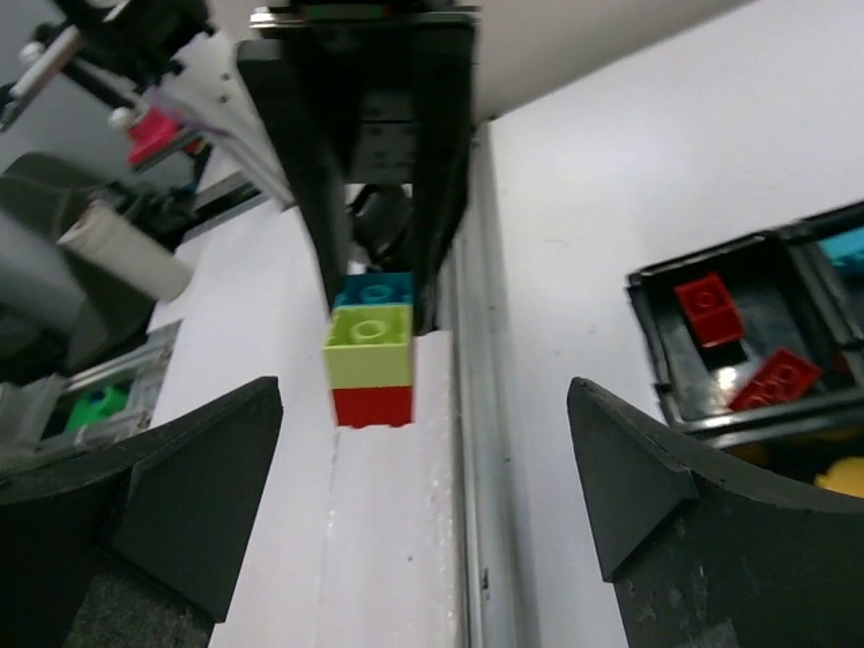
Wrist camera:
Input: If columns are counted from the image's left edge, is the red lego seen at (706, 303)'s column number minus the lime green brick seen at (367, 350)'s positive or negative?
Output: positive
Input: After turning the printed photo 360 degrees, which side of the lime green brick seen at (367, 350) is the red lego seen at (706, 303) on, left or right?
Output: right
